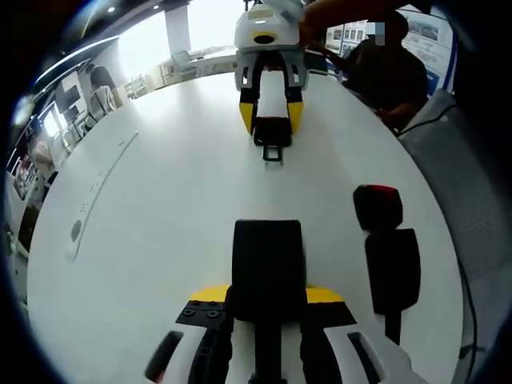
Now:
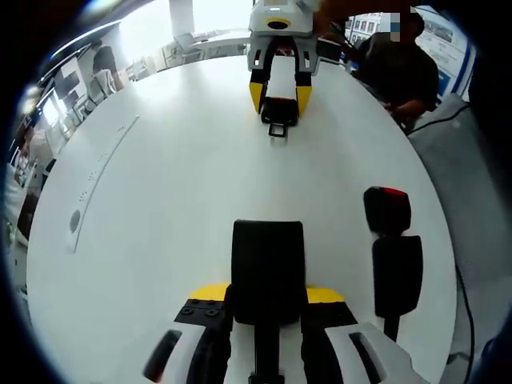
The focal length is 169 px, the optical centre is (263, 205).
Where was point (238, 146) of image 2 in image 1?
[232, 158]
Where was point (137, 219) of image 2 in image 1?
[138, 228]
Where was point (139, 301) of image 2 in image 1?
[139, 305]
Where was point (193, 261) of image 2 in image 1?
[191, 265]
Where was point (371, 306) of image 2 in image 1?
[369, 303]
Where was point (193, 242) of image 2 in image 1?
[191, 247]
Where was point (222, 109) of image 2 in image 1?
[217, 124]
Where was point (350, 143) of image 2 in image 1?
[339, 149]
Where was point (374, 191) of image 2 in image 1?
[362, 189]
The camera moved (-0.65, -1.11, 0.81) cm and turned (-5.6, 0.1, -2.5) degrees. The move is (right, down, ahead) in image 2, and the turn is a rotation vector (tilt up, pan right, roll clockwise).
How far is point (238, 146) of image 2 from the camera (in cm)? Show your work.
Match in image 1: (232, 158)
Lens distortion: small
Corrected for the turn = (232, 158) rotated by (5.6, -0.1, 2.5) degrees = (233, 138)
Disparity in y = 138 - 146 = -8 px, too small to triangulate
Depth ~ 20.0 cm
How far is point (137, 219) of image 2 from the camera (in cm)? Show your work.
Match in image 1: (138, 228)
Lens distortion: too large to triangulate
Depth ~ 15.3 cm
